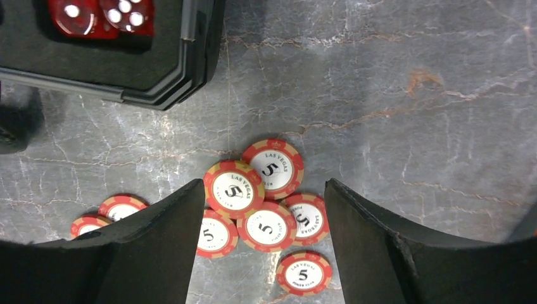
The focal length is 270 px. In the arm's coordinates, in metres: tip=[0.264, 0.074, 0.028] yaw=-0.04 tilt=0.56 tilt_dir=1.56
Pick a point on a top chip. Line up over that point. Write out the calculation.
Top chip: at (271, 155)
Going straight down, the gripper lands at: (265, 170)
Gap right in the image ≈ 0.004 m
Gap up in the image ≈ 0.010 m
Image right, in the arm's axes = (cos(yaw), sin(yaw)) = (cos(-0.04), sin(-0.04)) = (0.999, -0.040)
Image up, in the arm's axes = (-sin(yaw), cos(yaw)) = (0.040, 0.999)
Move = gap right × image right + gap up × image up = 0.004 × (0.999, -0.040) + 0.010 × (0.040, 0.999) = (0.004, 0.010) m
Goal = tip + move = (0.264, 0.074) + (0.004, 0.010) = (0.268, 0.084) m
Length of the move = √(0.004² + 0.010²) = 0.011 m
Already lined up (within 0.02 m)? 0.011 < 0.02, so yes
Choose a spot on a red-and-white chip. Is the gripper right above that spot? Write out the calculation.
Red-and-white chip: at (218, 234)
Going straight down, the gripper lands at: (265, 170)
Gap right in the image ≈ -0.032 m
Gap up in the image ≈ -0.048 m
Image right, in the arm's axes = (cos(yaw), sin(yaw)) = (cos(-0.04), sin(-0.04)) = (0.999, -0.040)
Image up, in the arm's axes = (-sin(yaw), cos(yaw)) = (0.040, 0.999)
Move = gap right × image right + gap up × image up = -0.032 × (0.999, -0.040) + (-0.048) × (0.040, 0.999) = (-0.034, -0.047) m
Goal = tip + move = (0.264, 0.074) + (-0.034, -0.047) = (0.230, 0.027) m
Length of the move = √((-0.034)² + (-0.047)²) = 0.058 m
Lined up (within 0.02 m)? 0.058 ≥ 0.02, so no
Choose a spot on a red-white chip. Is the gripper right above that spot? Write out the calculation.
Red-white chip: at (121, 205)
Going straight down, the gripper lands at: (265, 170)
Gap right in the image ≈ -0.095 m
Gap up in the image ≈ -0.027 m
Image right, in the arm's axes = (cos(yaw), sin(yaw)) = (cos(-0.04), sin(-0.04)) = (0.999, -0.040)
Image up, in the arm's axes = (-sin(yaw), cos(yaw)) = (0.040, 0.999)
Move = gap right × image right + gap up × image up = -0.095 × (0.999, -0.040) + (-0.027) × (0.040, 0.999) = (-0.096, -0.023) m
Goal = tip + move = (0.264, 0.074) + (-0.096, -0.023) = (0.168, 0.051) m
Length of the move = √((-0.096)² + (-0.023)²) = 0.099 m
Lined up (within 0.02 m)? 0.099 ≥ 0.02, so no
